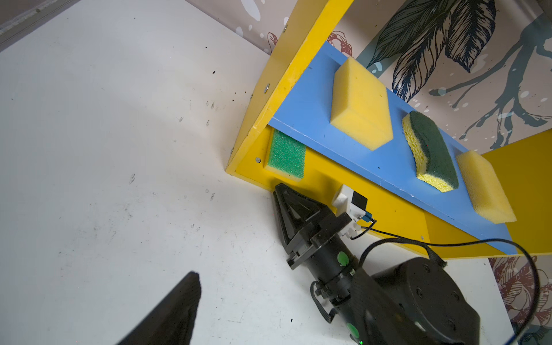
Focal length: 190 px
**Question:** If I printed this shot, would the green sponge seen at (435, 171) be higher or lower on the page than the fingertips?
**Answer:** Higher.

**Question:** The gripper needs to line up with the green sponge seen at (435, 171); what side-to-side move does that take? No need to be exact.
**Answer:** 9in to the right.

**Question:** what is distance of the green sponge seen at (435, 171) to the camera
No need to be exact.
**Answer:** 10in.

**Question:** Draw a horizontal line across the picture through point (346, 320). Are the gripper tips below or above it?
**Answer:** Above.

